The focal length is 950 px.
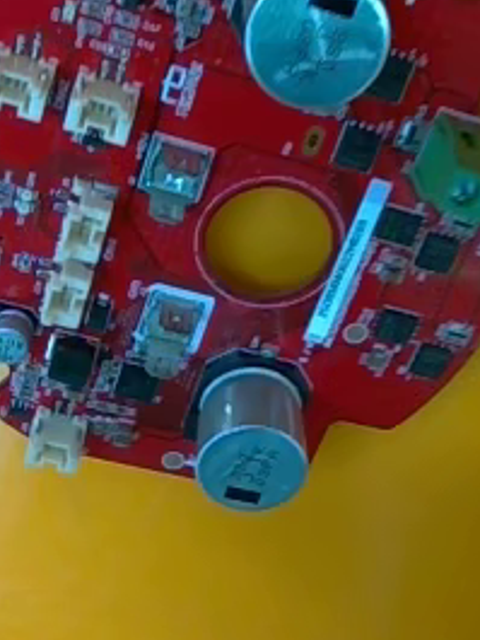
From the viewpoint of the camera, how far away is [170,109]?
0.122 metres

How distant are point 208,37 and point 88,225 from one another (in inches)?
1.14

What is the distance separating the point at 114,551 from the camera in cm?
17.6

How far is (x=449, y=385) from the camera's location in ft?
0.495

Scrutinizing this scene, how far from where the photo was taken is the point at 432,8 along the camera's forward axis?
116 mm

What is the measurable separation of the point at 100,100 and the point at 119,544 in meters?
0.090

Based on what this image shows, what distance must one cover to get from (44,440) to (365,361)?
0.050 m

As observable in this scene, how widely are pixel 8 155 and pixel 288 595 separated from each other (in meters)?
0.097

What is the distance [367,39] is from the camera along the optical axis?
10.1 centimetres

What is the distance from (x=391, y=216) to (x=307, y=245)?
0.042 ft

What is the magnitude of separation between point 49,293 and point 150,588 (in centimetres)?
7.4

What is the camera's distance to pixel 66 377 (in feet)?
0.463

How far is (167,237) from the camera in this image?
0.435ft

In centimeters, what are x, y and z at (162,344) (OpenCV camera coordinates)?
(-1.1, 0.3, 13.7)

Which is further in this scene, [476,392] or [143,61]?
[476,392]

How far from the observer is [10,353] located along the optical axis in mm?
137

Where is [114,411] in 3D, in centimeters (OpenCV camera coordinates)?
(-1.9, 1.4, 15.0)

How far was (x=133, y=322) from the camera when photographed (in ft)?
0.460

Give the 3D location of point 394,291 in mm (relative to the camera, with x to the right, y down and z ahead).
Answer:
(23, -4, 139)
